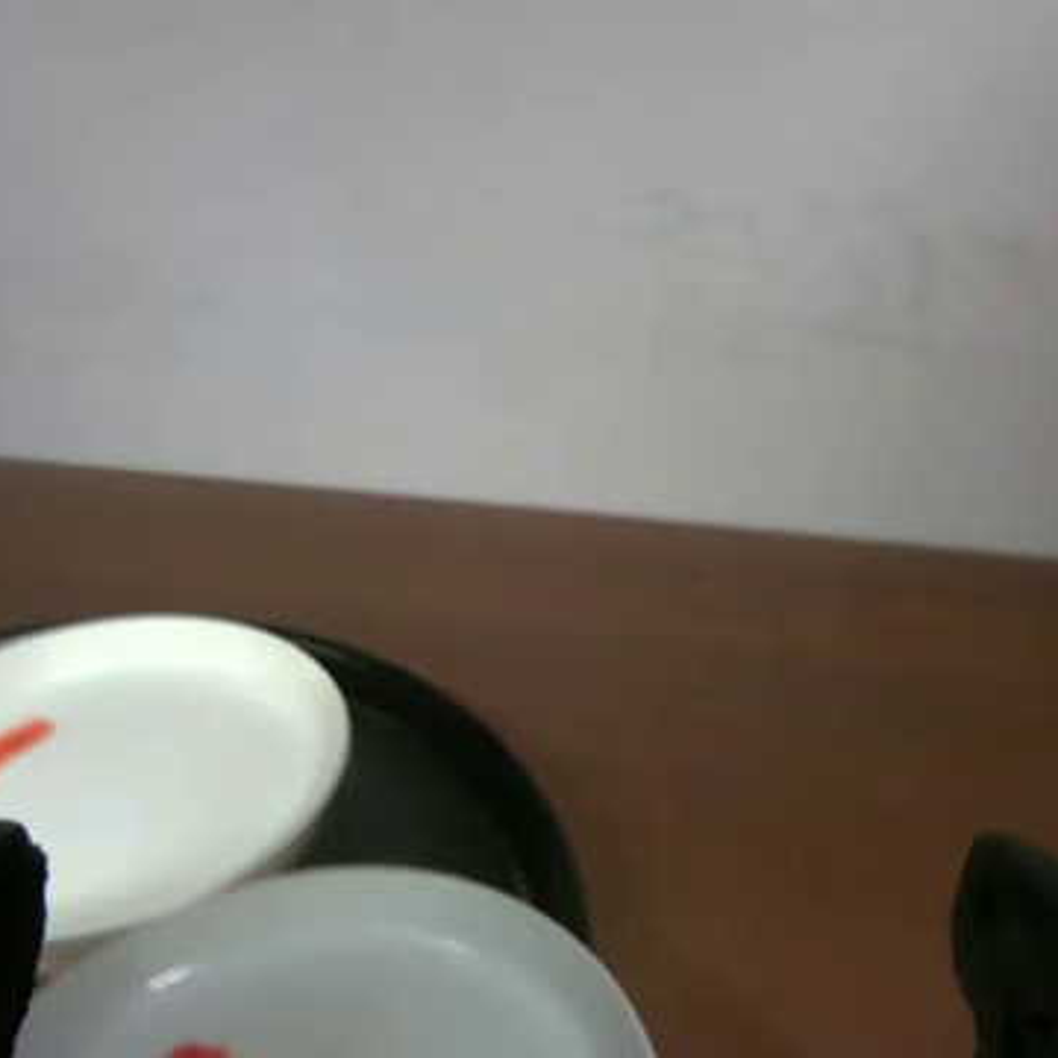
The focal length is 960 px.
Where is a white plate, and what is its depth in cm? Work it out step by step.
Pixel: (357, 959)
Edge pixels: (80, 962), (598, 962)
Size in pixels = 598 - 80 = 518 px
Real size ~ 15.2 cm
Depth = focal length * real size / size in pixels = 960 * 15.2 / 518 = 28.2 cm
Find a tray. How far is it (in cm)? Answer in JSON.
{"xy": [439, 809], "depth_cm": 37.2}
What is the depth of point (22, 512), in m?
0.613
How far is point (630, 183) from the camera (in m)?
0.558
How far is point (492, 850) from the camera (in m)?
0.350
